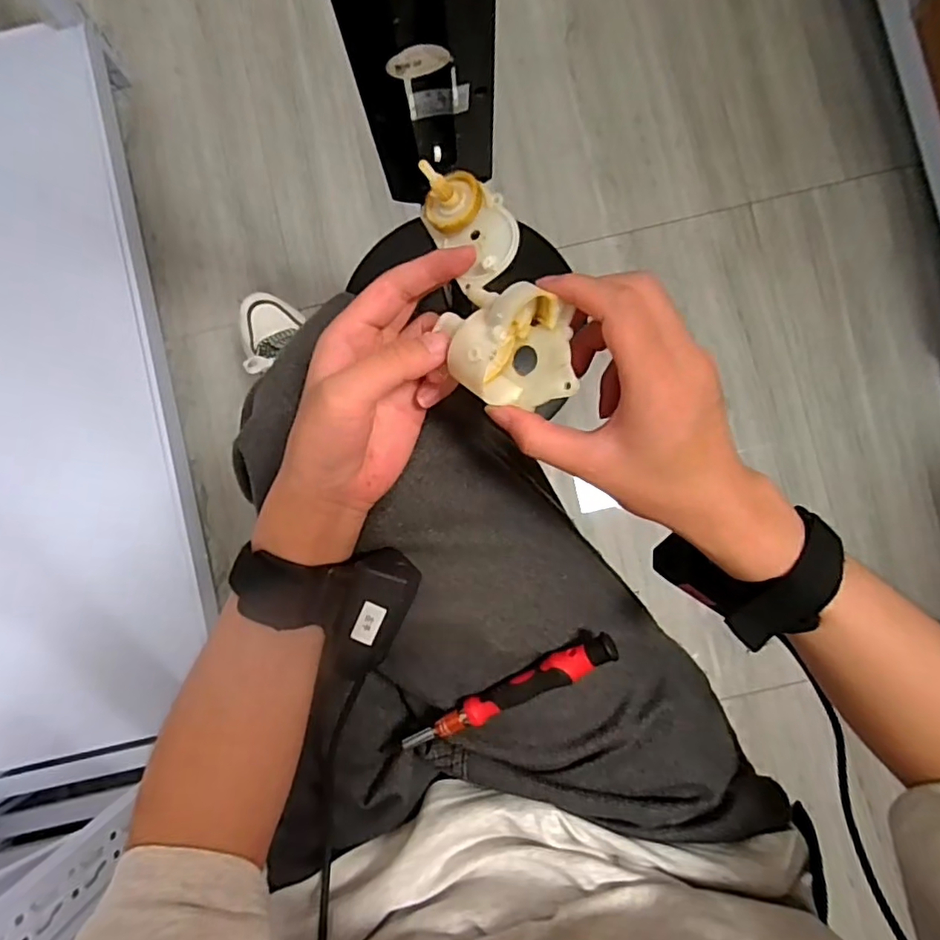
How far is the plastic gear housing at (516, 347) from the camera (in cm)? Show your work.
Opposite edges: (435, 329), (572, 329)
Physical size across the line of sight ≈ 6.5 cm
Size in the image = 572 - 435 = 137 px
Focal length ≈ 590 px
Distance from the camera = focal length × physical size / size in the image = 590 × 6.5 / 137 = 28.0 cm
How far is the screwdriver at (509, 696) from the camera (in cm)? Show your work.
Opposite edges: (403, 750), (612, 638)
Physical size across the line of sight ≈ 14.1 cm
Size in the image = √((612 - 403)² + (750 - 638)²) = 237 px
Distance from the camera = focal length × physical size / size in the image = 590 × 14.1 / 237 = 35.1 cm
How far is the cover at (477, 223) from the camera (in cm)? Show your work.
Opposite edges: (420, 160), (491, 282)
Physical size across the line of sight ≈ 6.9 cm
Size in the image = √((491 - 420)² + (282 - 160)²) = 141 px
Distance from the camera = focal length × physical size / size in the image = 590 × 6.9 / 141 = 28.9 cm
